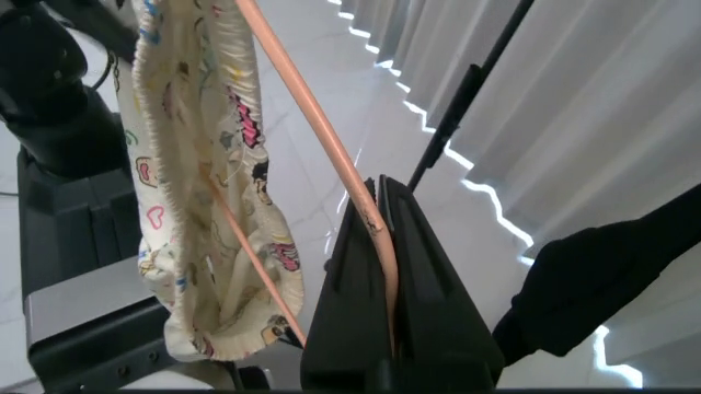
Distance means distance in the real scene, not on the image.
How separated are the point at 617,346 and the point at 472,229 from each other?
0.620m

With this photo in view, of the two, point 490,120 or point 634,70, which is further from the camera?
point 490,120

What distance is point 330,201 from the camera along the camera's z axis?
4.509ft

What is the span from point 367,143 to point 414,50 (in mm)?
576

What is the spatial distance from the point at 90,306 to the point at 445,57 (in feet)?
5.332

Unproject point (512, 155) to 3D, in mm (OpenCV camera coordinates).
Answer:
(666, -174, 1428)

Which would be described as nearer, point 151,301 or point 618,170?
point 151,301

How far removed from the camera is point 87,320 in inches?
12.18

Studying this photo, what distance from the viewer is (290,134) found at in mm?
1540

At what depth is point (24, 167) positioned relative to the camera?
39.0 cm

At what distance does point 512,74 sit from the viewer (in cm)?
133.4

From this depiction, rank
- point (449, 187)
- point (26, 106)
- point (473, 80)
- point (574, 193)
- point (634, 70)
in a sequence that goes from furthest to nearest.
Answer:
point (449, 187) > point (574, 193) > point (634, 70) > point (473, 80) > point (26, 106)

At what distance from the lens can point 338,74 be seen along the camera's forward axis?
6.125 ft

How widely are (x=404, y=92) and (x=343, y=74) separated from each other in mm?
342

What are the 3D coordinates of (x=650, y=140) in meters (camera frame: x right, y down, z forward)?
(0.872, -0.168, 1.002)

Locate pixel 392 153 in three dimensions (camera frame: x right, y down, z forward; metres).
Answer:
(0.201, -0.204, 1.605)

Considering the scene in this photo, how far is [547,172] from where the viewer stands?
4.275 feet

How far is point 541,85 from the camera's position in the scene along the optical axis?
1236 mm

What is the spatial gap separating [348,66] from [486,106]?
0.813 meters

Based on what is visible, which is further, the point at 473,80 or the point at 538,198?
the point at 538,198

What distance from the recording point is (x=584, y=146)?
116.4 cm

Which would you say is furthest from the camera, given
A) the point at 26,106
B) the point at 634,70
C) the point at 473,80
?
the point at 634,70

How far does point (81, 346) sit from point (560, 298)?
67.4cm
